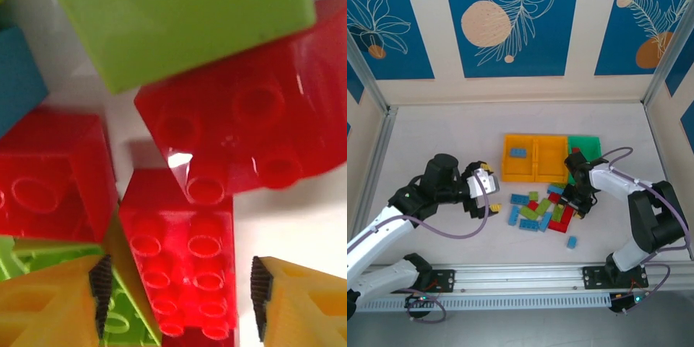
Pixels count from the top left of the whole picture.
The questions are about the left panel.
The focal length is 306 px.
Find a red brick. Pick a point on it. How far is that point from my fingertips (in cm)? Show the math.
Where the fingertips would meet: at (182, 269), depth ≈ 9.4 cm
Red brick: at (179, 246), depth ≈ 8.9 cm
Forward = object depth - fingertip depth = 8.9 - 9.4 = -0.5 cm
Right of the fingertips ≈ -0.1 cm
Down from the fingertips ≈ -0.9 cm
Total distance = sqrt(forward^2 + right^2 + down^2) = sqrt((-0.5)^2 + (-0.1)^2 + (-0.9)^2) = 1.0 cm
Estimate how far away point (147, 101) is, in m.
0.063
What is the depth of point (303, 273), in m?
0.077
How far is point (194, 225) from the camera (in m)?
0.082
